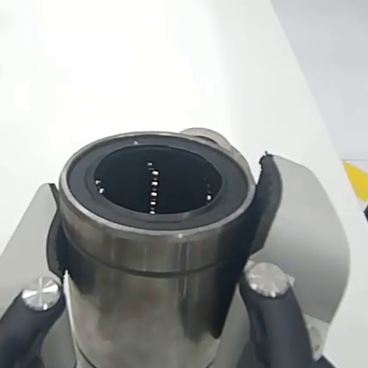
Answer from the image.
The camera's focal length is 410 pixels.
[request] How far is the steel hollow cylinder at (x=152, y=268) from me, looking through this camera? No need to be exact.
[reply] 9 centimetres
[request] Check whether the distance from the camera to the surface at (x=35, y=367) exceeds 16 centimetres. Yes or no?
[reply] no
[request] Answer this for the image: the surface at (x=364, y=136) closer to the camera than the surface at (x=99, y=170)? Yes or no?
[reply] no
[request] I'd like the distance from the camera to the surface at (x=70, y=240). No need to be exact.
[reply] 10 centimetres
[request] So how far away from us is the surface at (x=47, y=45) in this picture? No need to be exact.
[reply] 29 centimetres
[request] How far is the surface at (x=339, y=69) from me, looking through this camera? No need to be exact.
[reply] 153 centimetres
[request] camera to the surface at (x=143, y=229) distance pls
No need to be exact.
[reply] 9 centimetres
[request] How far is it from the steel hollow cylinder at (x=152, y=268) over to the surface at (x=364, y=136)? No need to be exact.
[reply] 132 centimetres
